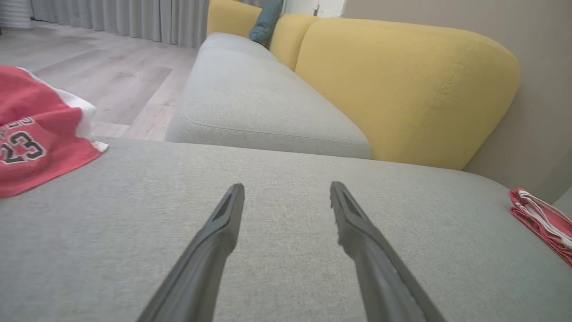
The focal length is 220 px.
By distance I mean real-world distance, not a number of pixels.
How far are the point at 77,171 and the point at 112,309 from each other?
6.92 inches

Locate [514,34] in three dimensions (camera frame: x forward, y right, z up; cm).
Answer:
(61.8, 70.1, 41.8)

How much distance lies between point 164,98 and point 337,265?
1538mm

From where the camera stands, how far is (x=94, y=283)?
0.473ft

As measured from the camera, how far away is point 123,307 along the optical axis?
13.7cm

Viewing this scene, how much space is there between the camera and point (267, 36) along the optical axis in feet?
6.798

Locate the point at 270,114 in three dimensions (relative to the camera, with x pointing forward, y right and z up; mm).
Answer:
(571, -40, 148)

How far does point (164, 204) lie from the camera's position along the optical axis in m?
0.216

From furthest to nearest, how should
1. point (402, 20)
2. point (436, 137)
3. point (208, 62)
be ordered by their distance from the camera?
point (402, 20) → point (208, 62) → point (436, 137)

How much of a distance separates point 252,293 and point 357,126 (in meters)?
0.732

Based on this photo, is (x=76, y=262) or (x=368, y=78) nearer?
(x=76, y=262)

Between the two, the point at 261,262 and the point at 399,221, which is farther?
the point at 399,221

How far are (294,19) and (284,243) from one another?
1857mm

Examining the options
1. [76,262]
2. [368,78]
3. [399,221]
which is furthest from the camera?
[368,78]

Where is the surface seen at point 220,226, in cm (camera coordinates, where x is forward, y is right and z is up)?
(7.7, -2.3, -2.0)

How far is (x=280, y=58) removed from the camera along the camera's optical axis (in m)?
1.766

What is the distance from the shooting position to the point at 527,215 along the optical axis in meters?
0.363

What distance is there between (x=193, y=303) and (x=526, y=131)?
35.56 inches

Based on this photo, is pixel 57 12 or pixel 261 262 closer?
pixel 261 262

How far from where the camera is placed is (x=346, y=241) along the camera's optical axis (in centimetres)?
8.3

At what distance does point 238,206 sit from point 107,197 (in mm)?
195

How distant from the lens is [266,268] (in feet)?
0.599

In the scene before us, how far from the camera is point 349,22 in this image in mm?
973
